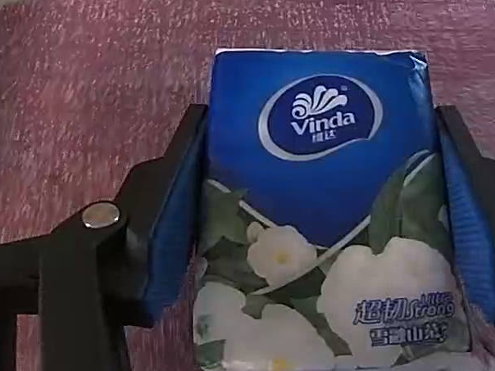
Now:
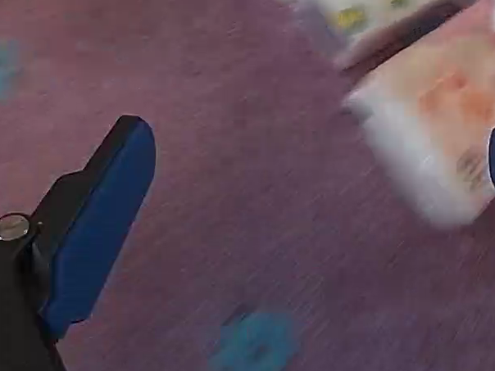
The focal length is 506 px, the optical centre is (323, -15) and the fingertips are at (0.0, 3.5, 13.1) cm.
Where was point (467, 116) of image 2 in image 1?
out of view
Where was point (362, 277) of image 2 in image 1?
[461, 53]
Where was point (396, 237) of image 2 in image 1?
[483, 23]
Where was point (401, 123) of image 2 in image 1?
out of view
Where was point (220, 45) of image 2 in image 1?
out of view
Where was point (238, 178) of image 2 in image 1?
out of view
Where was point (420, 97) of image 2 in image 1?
out of view
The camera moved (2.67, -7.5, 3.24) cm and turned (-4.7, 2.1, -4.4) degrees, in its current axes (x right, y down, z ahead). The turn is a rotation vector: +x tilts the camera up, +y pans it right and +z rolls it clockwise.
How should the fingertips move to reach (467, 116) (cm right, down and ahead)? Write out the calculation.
Match in image 1: out of view, so can't triangulate
Depth ~ 14.7 cm
Right of the camera ~ 4.4 cm
Down from the camera ~ 4.0 cm
Offset = (right, down, depth) - fingertips = (4.4, 4.0, 14.7) - (0.0, 3.5, 13.1) = (4.4, 0.5, 1.6) cm
Would the fingertips close on that exact spot? maybe
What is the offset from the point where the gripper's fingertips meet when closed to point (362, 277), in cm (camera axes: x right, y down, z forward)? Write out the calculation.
Match in image 1: (461, 53)
Lens distortion: too large to triangulate
Depth ~ 13.3 cm
Right of the camera ~ 1.2 cm
Down from the camera ~ 8.8 cm
Offset = (right, down, depth) - fingertips = (1.2, 8.8, 13.3) - (0.0, 3.5, 13.1) = (1.2, 5.3, 0.2) cm
Would the fingertips close on that exact spot? no
